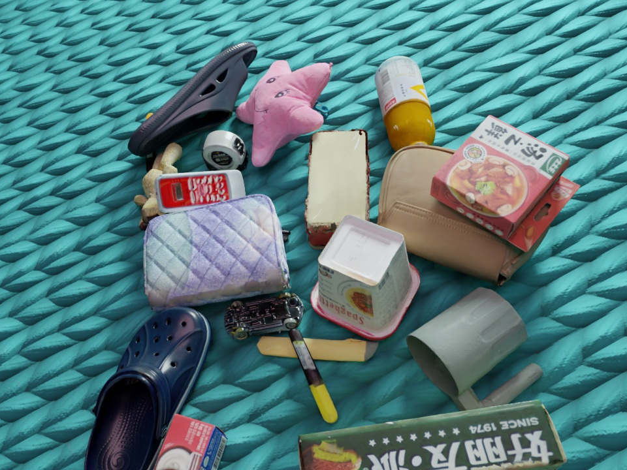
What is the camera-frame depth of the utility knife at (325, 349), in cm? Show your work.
Edges: (257, 347), (375, 350)
True span across the line of sight ~ 14.9 cm
Span in the image = sqrt((375 - 257)**2 + (350 - 347)**2) = 118 px
Focal length ~ 600 px
Depth = focal length * true span / span in the image = 600 * 14.9 / 118 = 75.8 cm
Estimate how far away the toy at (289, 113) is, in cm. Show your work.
Edges: (245, 122), (332, 64)
True span across the line of sight ~ 16.2 cm
Span in the image = sqrt((332 - 245)**2 + (122 - 64)**2) = 105 px
Depth = focal length * true span / span in the image = 600 * 16.2 / 105 = 92.6 cm
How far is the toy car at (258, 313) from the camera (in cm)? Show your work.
Edges: (223, 322), (303, 308)
True span across the line of sight ~ 10.5 cm
Span in the image = sqrt((303 - 223)**2 + (322 - 308)**2) = 81 px
Depth = focal length * true span / span in the image = 600 * 10.5 / 81 = 77.8 cm
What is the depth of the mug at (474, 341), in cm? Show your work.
Edges: (445, 309), (509, 403)
True span across the line of sight ~ 12.8 cm
Span in the image = sqrt((509 - 445)**2 + (403 - 309)**2) = 114 px
Depth = focal length * true span / span in the image = 600 * 12.8 / 114 = 67.4 cm
